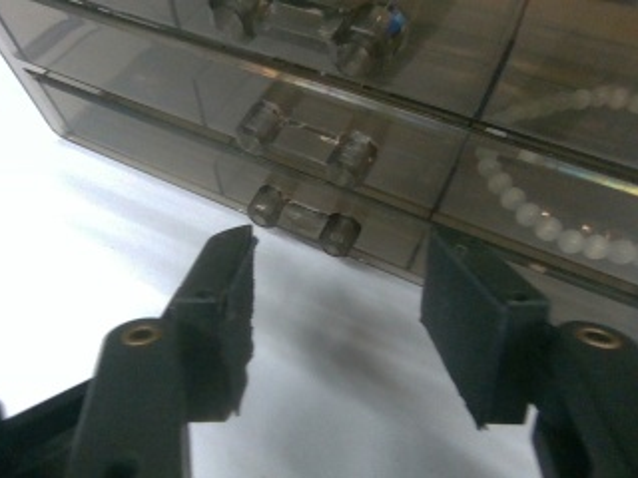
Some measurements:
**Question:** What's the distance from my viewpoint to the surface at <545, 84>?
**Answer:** 7.8 centimeters

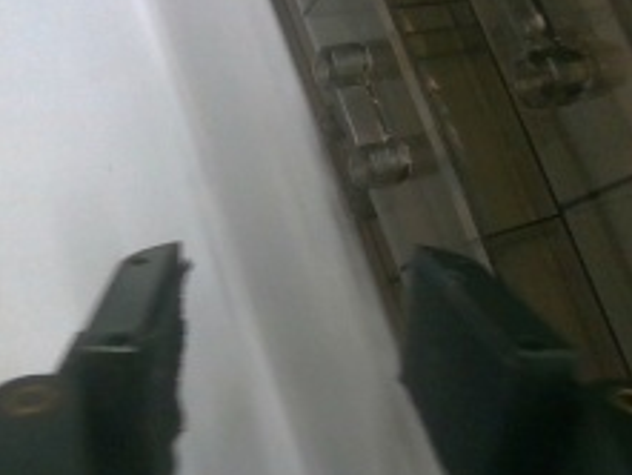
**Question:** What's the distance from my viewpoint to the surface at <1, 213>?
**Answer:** 15.7 centimeters

